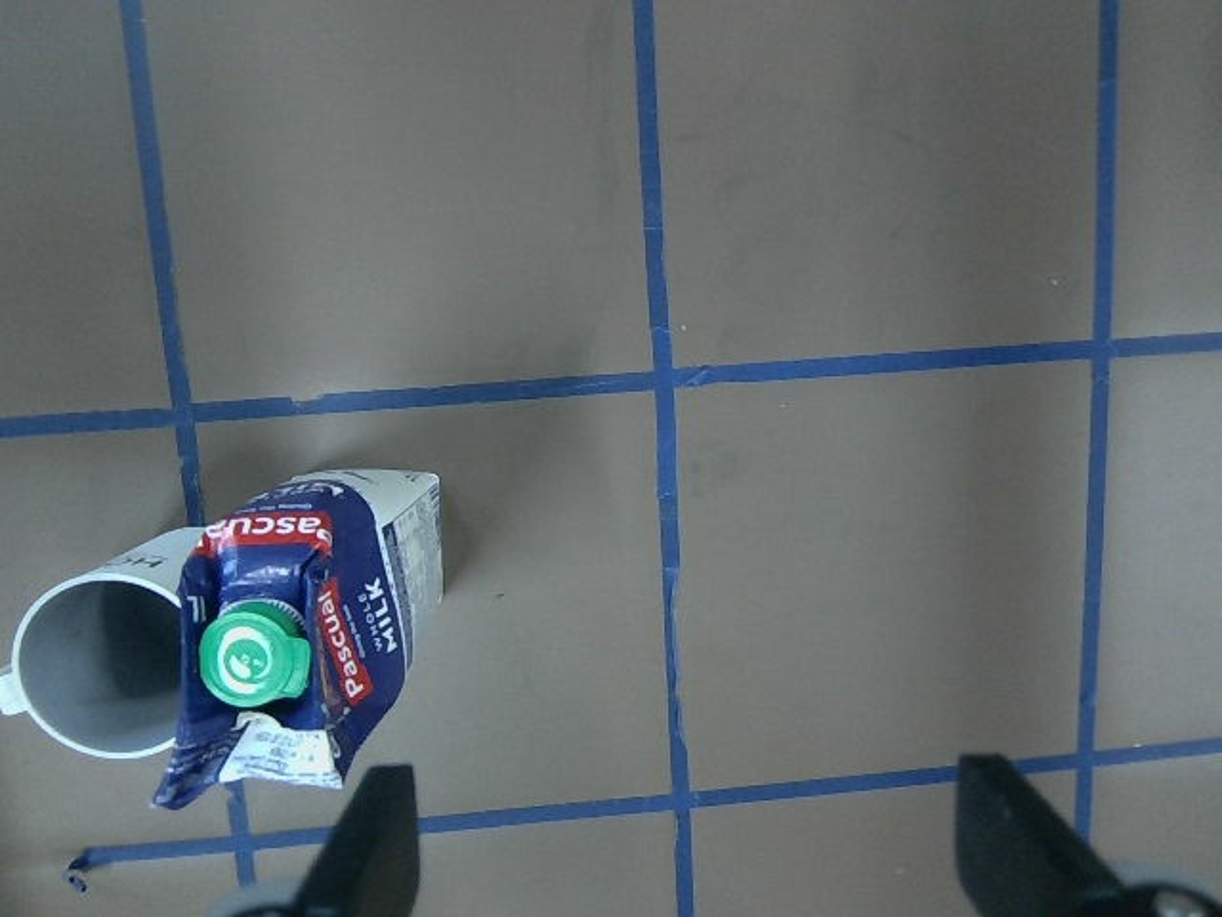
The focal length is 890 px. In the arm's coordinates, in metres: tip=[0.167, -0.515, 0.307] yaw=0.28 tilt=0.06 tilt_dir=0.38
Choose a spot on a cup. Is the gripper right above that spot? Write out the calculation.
Cup: pixel (96, 673)
Where the gripper would land: (606, 508)
Gap right in the picture ≈ -0.240 m
Gap up in the picture ≈ -0.062 m
Picture right, in the arm's axes = (cos(yaw), sin(yaw)) = (cos(0.28), sin(0.28)) = (0.961, 0.276)
Picture up, in the arm's axes = (-sin(yaw), cos(yaw)) = (-0.276, 0.961)
Move = gap right × picture right + gap up × picture up = -0.240 × (0.961, 0.276) + (-0.062) × (-0.276, 0.961) = (-0.214, -0.126) m
Goal = tip + move = (0.167, -0.515) + (-0.214, -0.126) = (-0.047, -0.641) m
Length of the move = √((-0.214)² + (-0.126)²) = 0.248 m
Lined up (within 0.02 m)? 0.248 ≥ 0.02, so no
